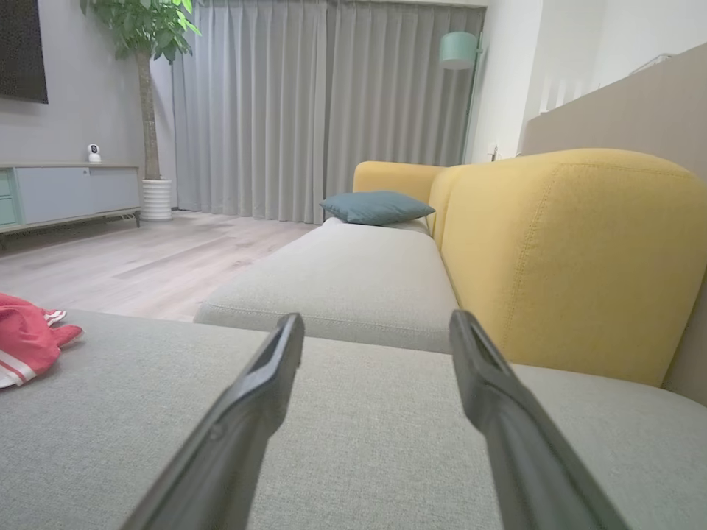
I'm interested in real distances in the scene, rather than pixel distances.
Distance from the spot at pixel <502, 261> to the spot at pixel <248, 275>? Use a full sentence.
The distance from the spot at pixel <248, 275> to the spot at pixel <502, 261> is 0.55 meters.
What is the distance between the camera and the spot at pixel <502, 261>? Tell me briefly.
The spot at pixel <502, 261> sits 0.61 meters from the camera.
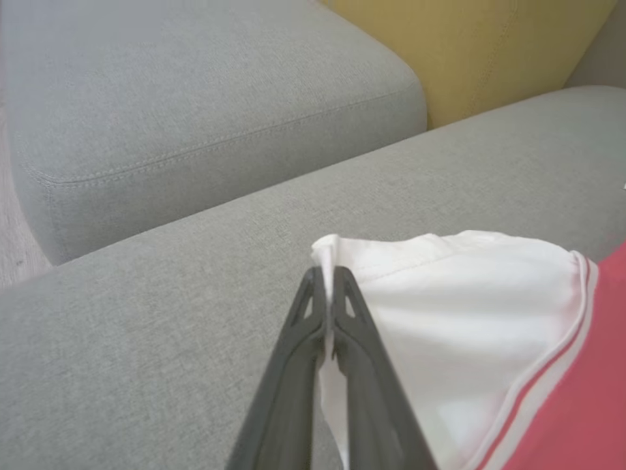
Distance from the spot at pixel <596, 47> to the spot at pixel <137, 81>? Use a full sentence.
The distance from the spot at pixel <137, 81> to the spot at pixel <596, 47> is 0.77 meters.
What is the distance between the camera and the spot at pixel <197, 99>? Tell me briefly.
The spot at pixel <197, 99> sits 0.37 meters from the camera.
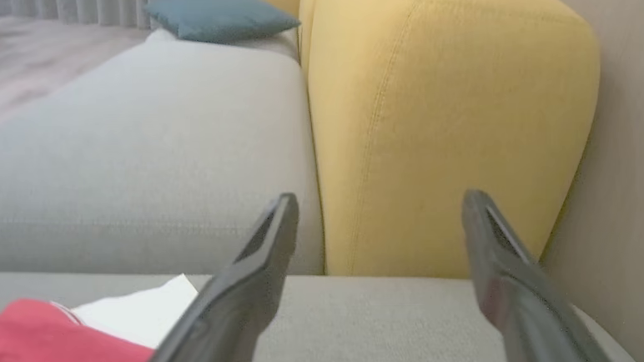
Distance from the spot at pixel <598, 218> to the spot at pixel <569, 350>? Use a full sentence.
The distance from the spot at pixel <569, 350> to the spot at pixel <598, 218> is 0.53 meters.
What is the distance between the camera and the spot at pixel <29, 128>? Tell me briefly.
The spot at pixel <29, 128> sits 0.72 meters from the camera.
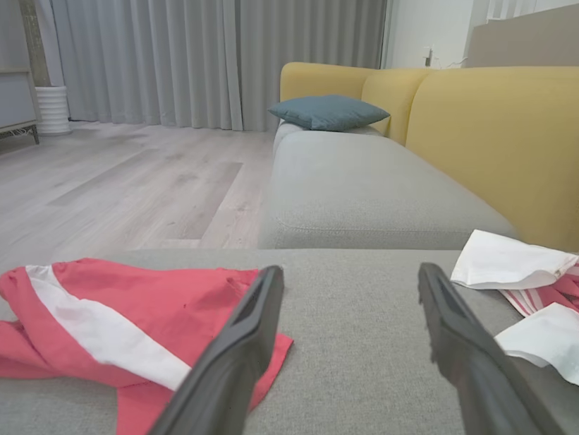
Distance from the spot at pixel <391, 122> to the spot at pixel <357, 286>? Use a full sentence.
The distance from the spot at pixel <357, 286> to the spot at pixel <391, 122> is 1.62 meters.
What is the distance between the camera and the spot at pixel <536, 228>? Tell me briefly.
The spot at pixel <536, 228> sits 0.68 meters from the camera.
